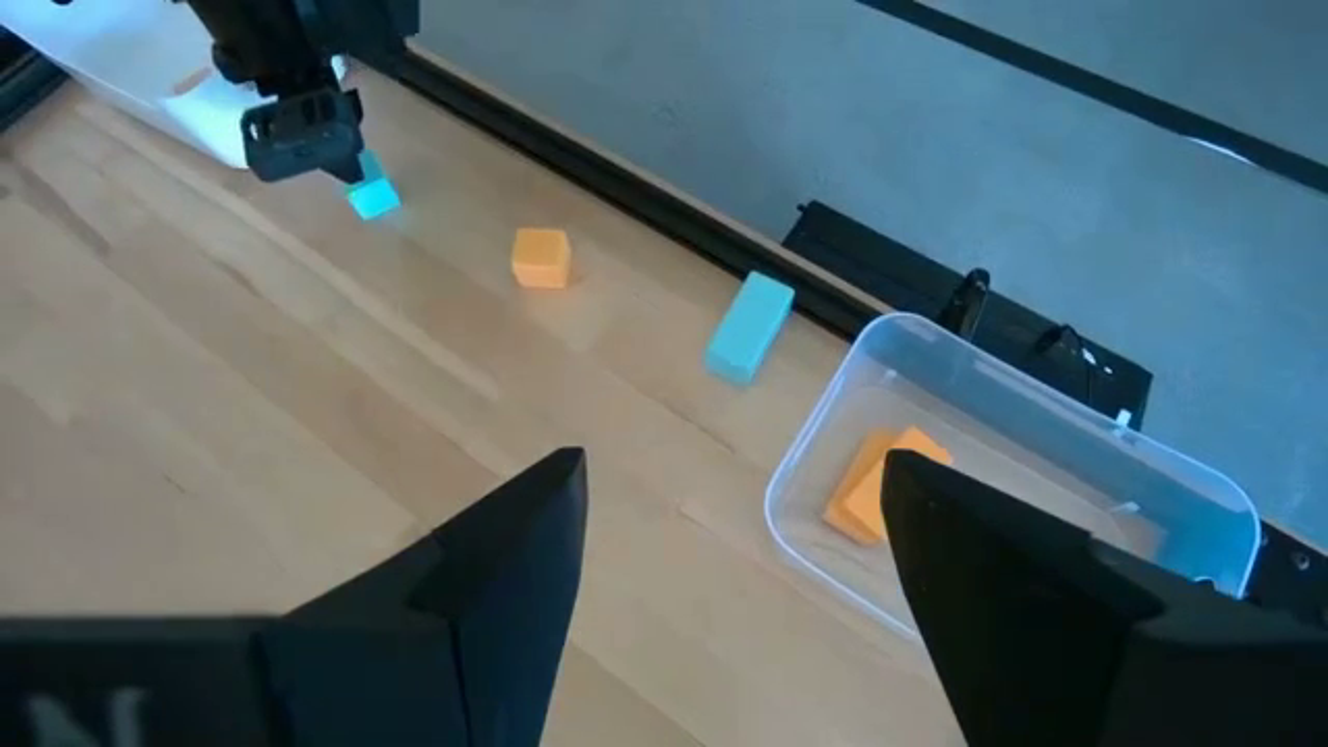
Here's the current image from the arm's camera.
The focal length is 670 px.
For a 0.05 m opening, is the teal bar at pixel (748, 326) narrow enough? Return a boolean. True
Any idea how wide the orange cube at pixel (542, 256) is, in m? 0.038 m
So how far is the orange block at pixel (862, 490) from the orange cube at pixel (542, 256), in m? 0.245 m
how far away is the orange block at pixel (862, 490) from the camera in this shot
(in m) 0.369 m
